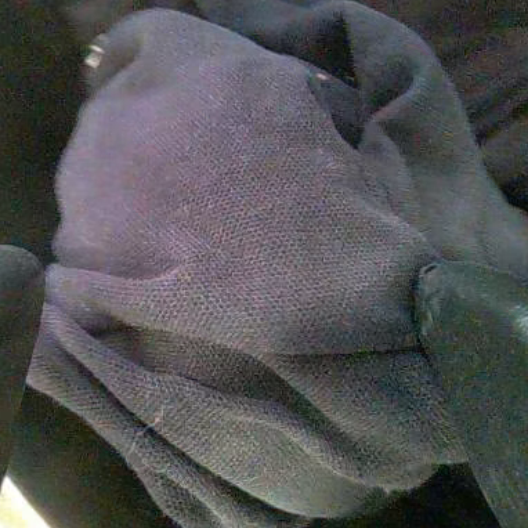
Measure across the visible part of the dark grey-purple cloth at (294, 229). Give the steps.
Actual span: about 12.0 cm
Edge pixels: (133, 468), (422, 43)
Apparent span = sqrt((422 - 133)^2 + (468 - 43)^2) = 514 px
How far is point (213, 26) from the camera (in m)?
0.153
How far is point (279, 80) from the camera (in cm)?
12.2
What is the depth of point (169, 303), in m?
0.105
